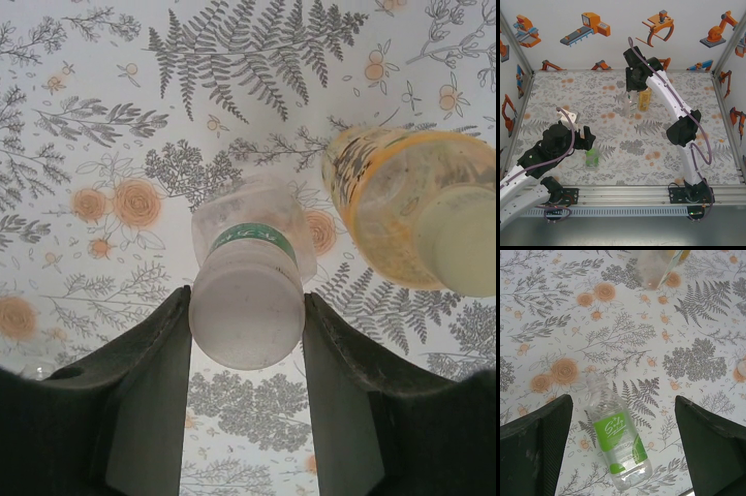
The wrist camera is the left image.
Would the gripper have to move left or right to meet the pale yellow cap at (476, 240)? right
